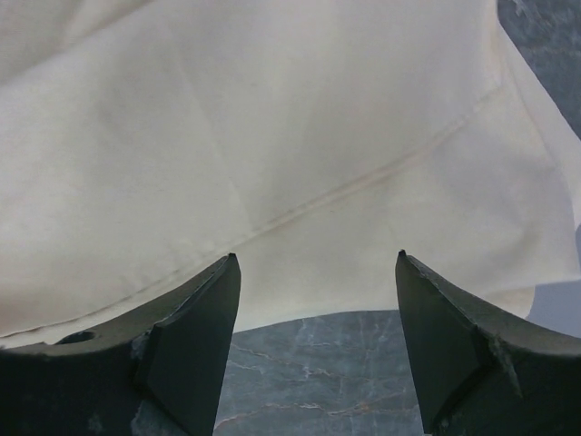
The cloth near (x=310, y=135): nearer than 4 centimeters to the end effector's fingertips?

No

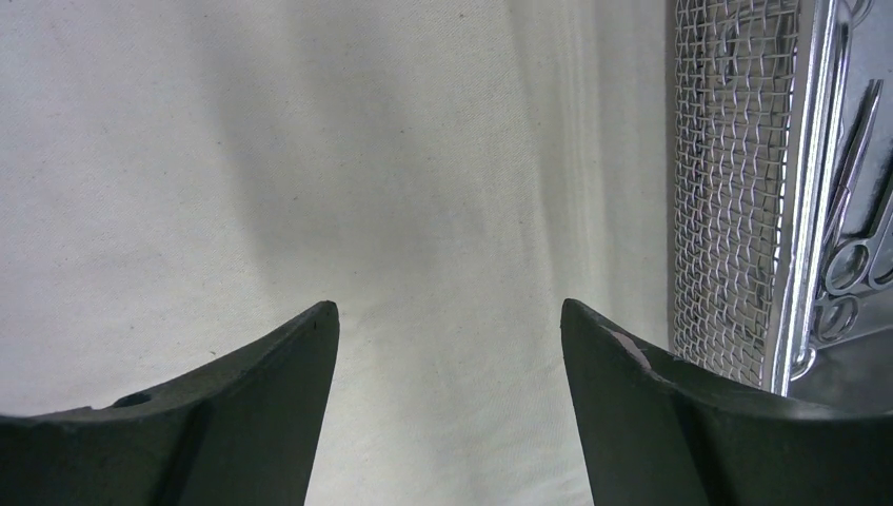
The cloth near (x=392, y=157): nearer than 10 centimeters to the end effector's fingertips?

Yes

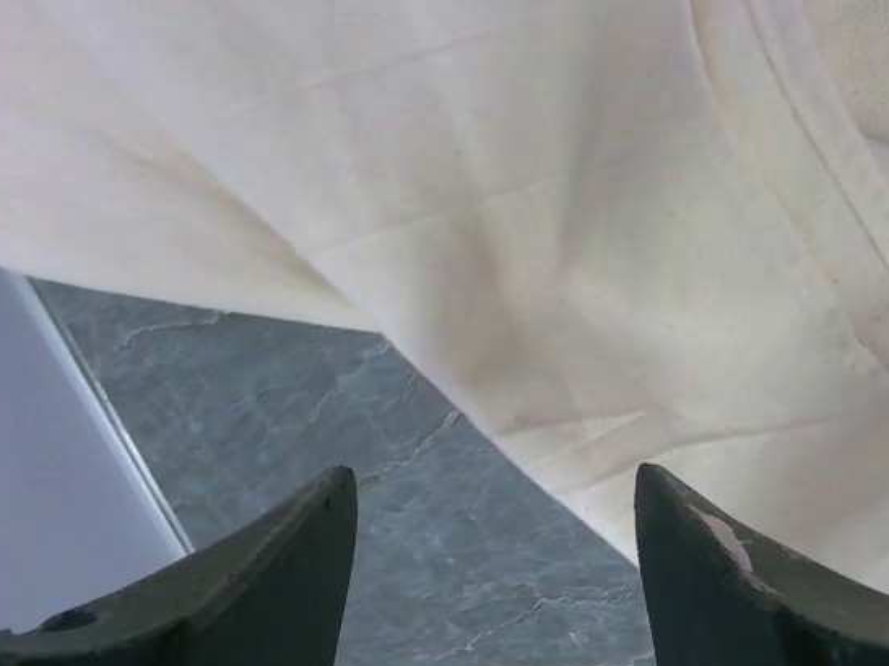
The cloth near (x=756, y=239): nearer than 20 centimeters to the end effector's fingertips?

Yes

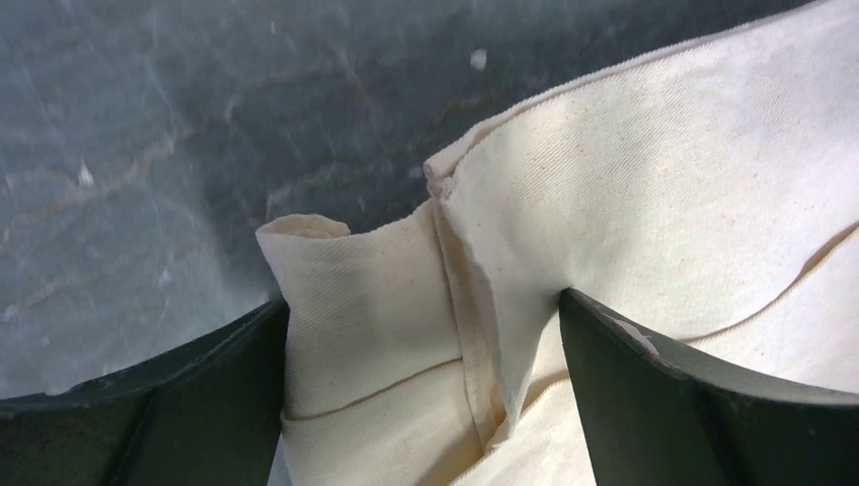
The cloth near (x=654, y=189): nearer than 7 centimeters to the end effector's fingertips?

No

